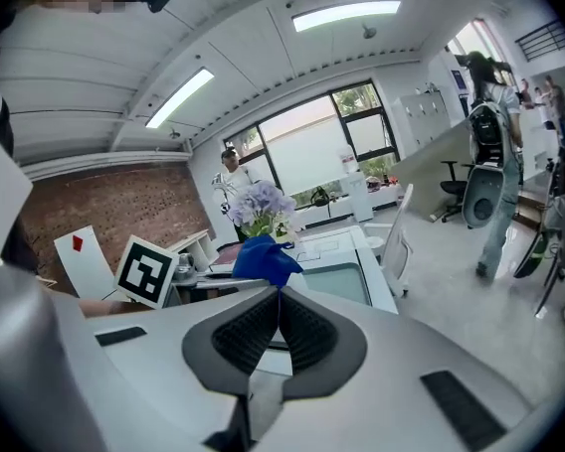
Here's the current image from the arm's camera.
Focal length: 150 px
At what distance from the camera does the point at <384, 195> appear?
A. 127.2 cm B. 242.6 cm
B. 242.6 cm
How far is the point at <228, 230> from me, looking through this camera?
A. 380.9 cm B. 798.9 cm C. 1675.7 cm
A. 380.9 cm
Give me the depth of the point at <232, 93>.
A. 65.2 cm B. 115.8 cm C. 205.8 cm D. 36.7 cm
C. 205.8 cm
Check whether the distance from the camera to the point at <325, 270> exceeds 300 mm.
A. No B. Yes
B. Yes
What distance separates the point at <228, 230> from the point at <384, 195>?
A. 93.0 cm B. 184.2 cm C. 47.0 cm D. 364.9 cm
D. 364.9 cm
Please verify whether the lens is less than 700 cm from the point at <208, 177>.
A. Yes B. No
A. Yes
